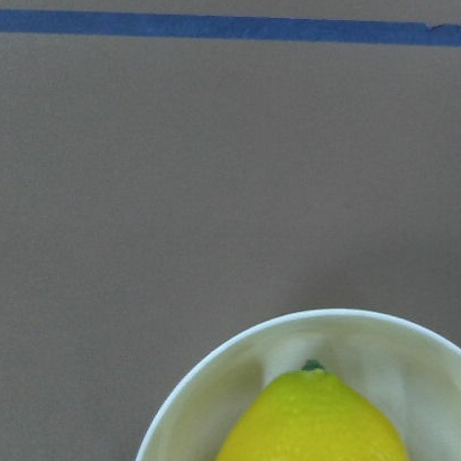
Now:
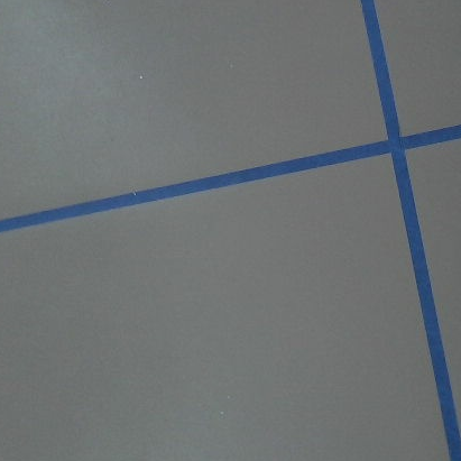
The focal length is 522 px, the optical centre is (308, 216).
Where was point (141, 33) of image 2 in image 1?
out of view
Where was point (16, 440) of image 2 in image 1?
out of view
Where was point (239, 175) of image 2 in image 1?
out of view
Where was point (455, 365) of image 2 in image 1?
out of view
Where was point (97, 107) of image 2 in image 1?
out of view
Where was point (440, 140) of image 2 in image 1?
out of view
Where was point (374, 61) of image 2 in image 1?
out of view
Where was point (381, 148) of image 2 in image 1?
out of view
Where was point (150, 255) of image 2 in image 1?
out of view
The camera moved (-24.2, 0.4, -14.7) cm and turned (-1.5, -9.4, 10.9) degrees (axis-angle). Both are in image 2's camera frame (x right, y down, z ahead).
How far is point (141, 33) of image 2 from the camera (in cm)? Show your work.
Match in image 1: out of view, so can't triangulate
Estimated depth ≈ 41.7 cm
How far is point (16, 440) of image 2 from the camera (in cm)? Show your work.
Match in image 1: out of view, so can't triangulate
Estimated depth ≈ 40.9 cm
